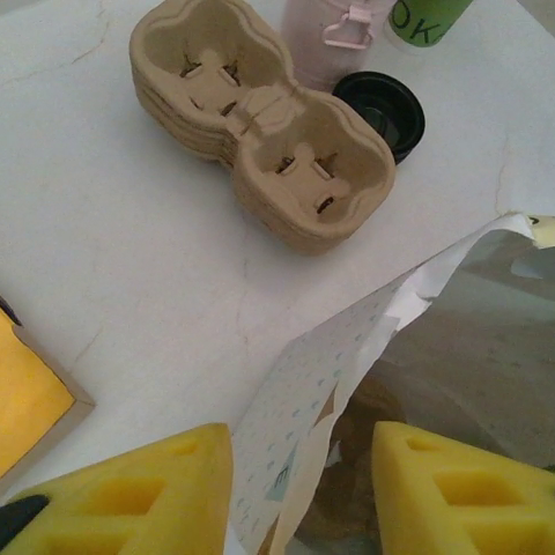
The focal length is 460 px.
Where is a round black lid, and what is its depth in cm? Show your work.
Position in the image: (383, 110)
Opposite edges: (353, 72), (417, 142)
Span in the image = √((417 - 353)² + (142 - 72)²) = 95 px
Real span ≈ 8.6 cm
Distance = focal length × real span / span in the image = 460 × 8.6 / 95 = 41.6 cm
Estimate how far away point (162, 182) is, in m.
0.379
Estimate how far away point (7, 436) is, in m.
0.278
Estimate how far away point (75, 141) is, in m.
0.372
